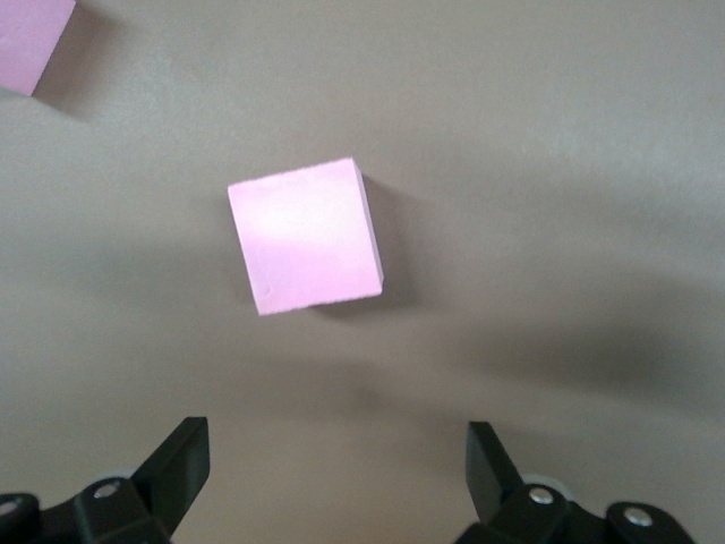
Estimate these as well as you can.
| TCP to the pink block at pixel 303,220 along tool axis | 4.1 cm |
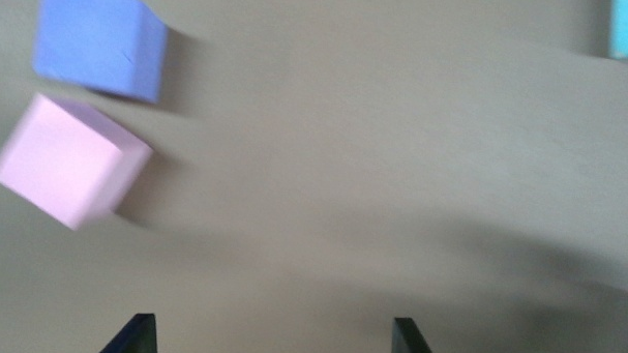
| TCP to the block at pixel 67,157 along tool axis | 9.3 cm |
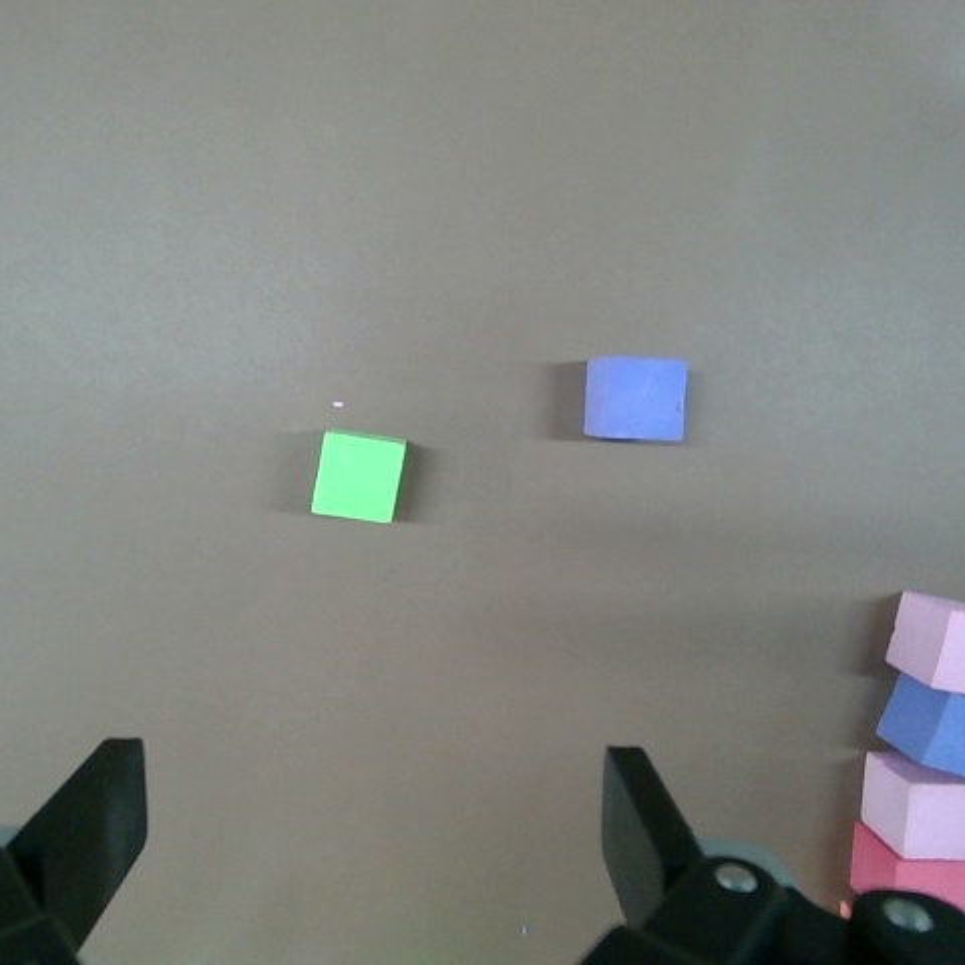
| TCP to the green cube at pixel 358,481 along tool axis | 40.9 cm |
